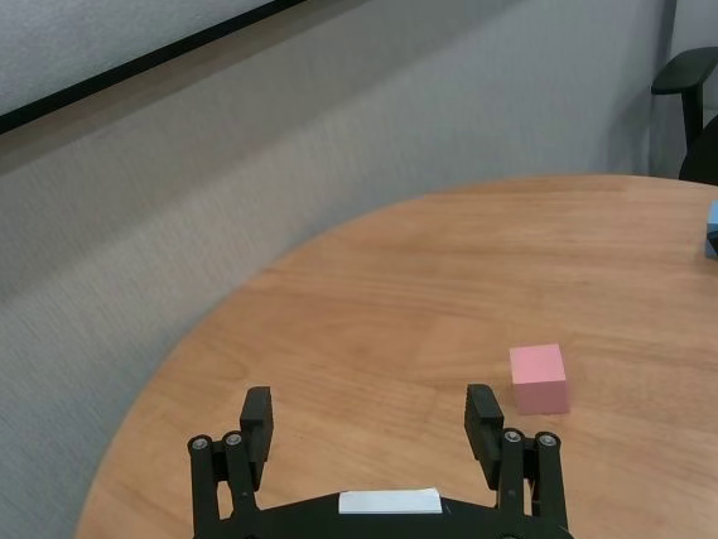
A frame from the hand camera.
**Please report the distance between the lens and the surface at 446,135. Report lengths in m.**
0.742 m.

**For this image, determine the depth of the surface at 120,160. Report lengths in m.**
0.435 m.

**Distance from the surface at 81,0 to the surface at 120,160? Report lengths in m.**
0.129 m.

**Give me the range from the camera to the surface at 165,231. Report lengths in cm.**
48.0 cm.

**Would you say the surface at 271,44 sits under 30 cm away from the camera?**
No.

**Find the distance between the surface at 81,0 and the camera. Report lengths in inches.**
14.6 in.

